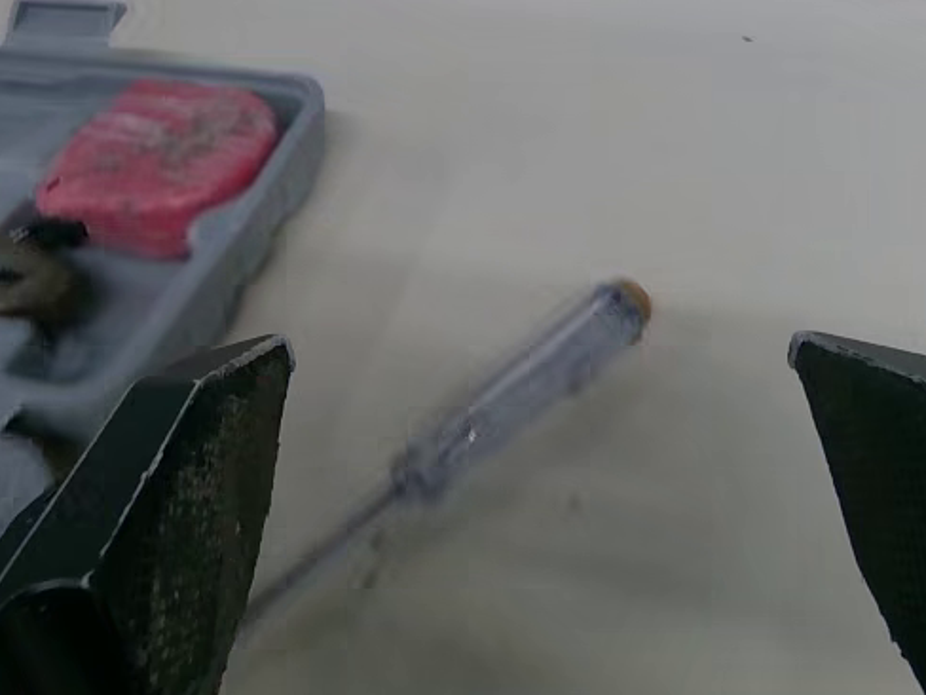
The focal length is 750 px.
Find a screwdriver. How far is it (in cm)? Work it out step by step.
Position in the image: (602, 325)
Edge pixels: (419, 433), (456, 479)
Span in the image = √((456 - 419)² + (479 - 433)²) = 59 px
Physical span ≈ 1.2 cm
Depth = focal length × physical span / span in the image = 750 × 1.2 / 59 = 15.3 cm
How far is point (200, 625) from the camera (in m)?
0.069
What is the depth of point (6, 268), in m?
0.172
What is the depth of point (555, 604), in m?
0.127
